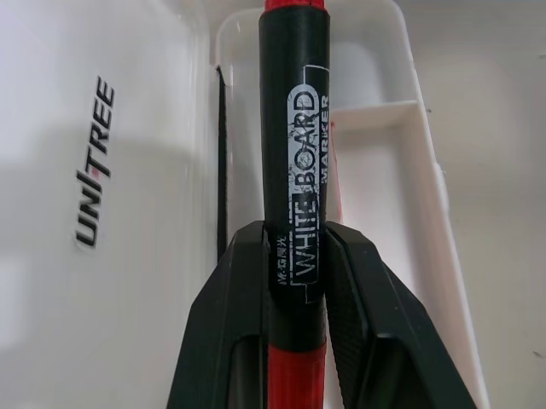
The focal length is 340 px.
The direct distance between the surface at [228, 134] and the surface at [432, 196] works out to 8.9 centimeters.
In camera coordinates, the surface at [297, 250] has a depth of 8.7 centimeters.
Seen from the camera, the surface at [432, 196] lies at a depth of 13.1 centimeters.
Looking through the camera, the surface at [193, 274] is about 12.3 centimeters away.
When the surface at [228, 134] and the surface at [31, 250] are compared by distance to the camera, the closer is the surface at [31, 250].
